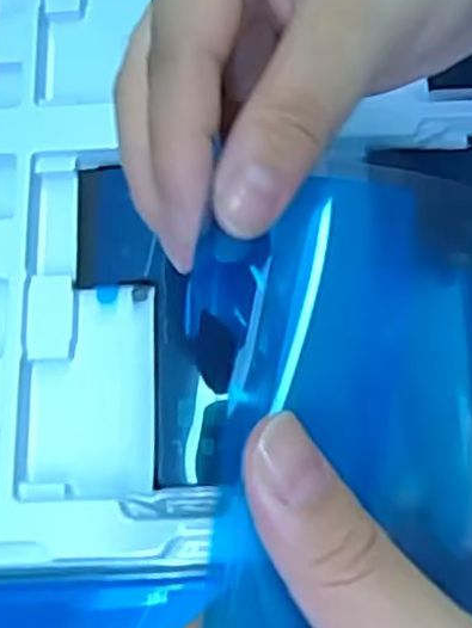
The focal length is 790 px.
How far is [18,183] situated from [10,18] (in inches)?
2.78

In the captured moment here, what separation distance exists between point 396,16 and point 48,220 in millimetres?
151

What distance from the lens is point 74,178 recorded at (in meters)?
0.279

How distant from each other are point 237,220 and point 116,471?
0.118 meters

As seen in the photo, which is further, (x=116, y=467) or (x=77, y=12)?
(x=77, y=12)

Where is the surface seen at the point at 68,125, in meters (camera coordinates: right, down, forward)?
(-0.059, -0.067, 0.274)

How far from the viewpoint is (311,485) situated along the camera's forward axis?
0.481ft

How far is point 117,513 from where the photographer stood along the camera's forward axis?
0.241m

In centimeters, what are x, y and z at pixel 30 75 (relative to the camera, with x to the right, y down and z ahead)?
(-7.6, -8.8, 28.4)

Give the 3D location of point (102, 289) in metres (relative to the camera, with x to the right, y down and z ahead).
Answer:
(-0.045, -0.009, 0.267)

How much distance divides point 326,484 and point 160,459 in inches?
4.51

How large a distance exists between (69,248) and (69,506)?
8.5cm

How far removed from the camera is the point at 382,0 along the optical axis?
162 mm

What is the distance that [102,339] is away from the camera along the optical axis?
26.6 cm

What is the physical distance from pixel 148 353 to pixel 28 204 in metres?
0.068

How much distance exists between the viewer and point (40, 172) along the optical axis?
27.5 centimetres

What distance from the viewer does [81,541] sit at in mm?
239

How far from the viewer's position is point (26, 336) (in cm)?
25.9

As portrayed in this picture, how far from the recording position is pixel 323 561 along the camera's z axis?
0.144 m
